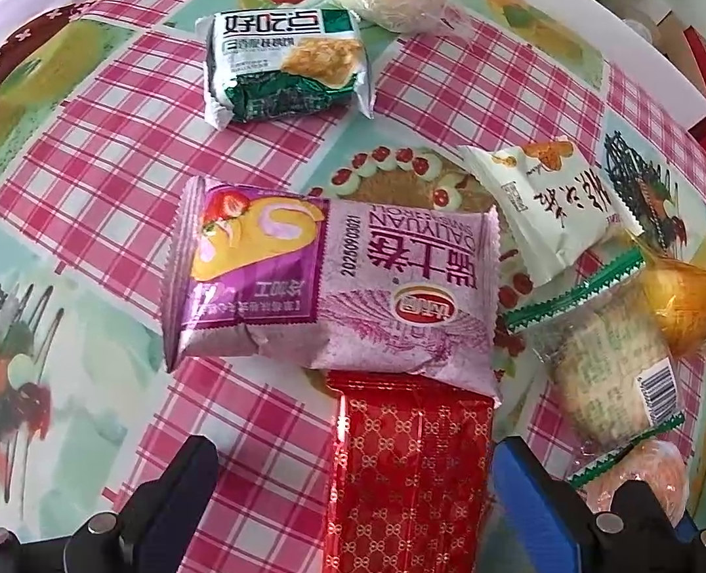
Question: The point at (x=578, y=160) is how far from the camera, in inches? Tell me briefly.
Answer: The distance between the lens and the point at (x=578, y=160) is 6.4 in.

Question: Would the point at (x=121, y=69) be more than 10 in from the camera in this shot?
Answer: no

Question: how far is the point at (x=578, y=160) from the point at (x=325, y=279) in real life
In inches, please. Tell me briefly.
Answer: A string stretched from the point at (x=325, y=279) to the point at (x=578, y=160) would measure 5.5 in.

